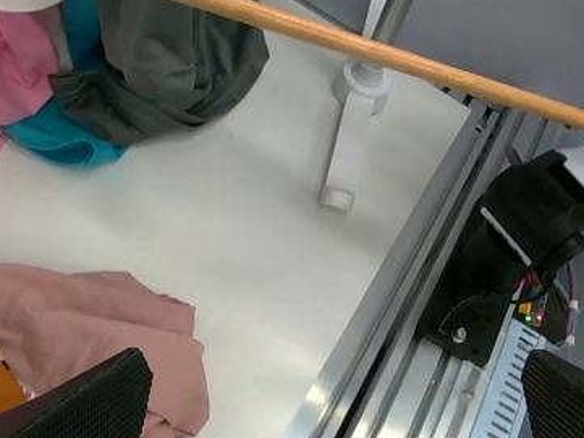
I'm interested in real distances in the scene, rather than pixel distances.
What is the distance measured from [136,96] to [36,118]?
0.085 meters

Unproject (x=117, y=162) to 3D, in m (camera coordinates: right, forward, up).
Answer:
(-0.150, 0.567, 0.048)

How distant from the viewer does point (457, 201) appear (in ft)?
2.154

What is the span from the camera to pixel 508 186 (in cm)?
49.0

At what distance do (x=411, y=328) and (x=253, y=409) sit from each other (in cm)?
16.3

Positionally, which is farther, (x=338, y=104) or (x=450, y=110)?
(x=450, y=110)

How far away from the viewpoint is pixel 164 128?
580 millimetres

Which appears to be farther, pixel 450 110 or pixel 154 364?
pixel 450 110

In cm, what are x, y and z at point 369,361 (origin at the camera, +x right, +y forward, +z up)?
(6.5, 51.6, -11.9)

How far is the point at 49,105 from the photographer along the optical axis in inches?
22.33

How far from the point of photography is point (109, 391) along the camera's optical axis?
0.126 m

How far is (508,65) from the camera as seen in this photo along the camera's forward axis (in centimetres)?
78.5

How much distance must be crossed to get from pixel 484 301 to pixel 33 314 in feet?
1.223

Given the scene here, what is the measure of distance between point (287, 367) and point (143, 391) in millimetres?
353

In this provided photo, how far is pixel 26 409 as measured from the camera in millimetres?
107

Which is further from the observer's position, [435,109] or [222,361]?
[435,109]

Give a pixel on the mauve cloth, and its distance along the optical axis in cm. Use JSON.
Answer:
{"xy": [4, 338], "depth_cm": 41.9}

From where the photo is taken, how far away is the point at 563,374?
0.400 ft
